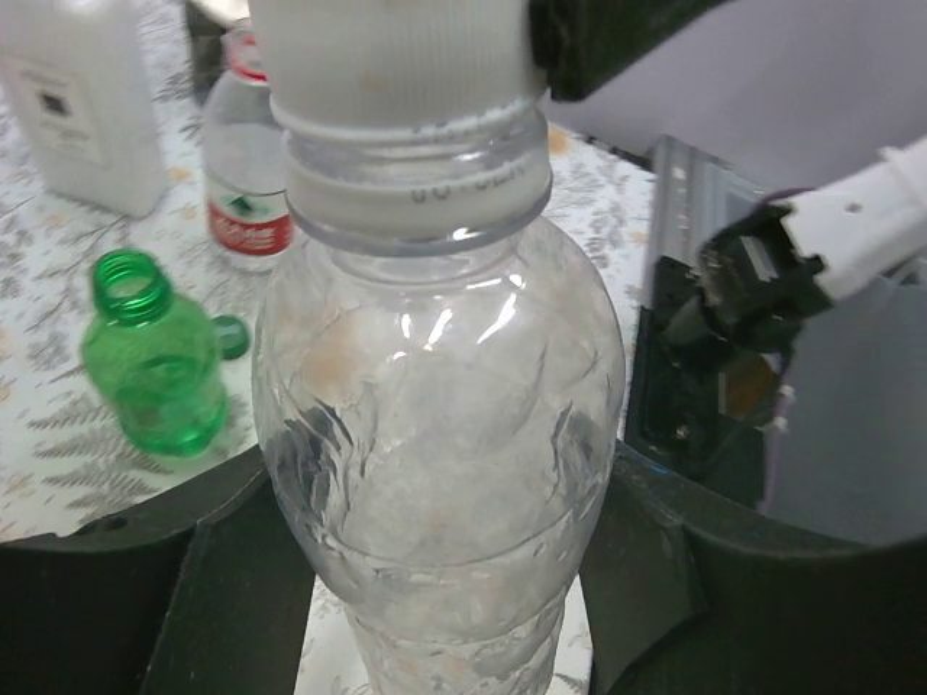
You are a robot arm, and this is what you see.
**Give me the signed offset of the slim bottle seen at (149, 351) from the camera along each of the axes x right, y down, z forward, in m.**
(-0.132, -0.001, 0.246)

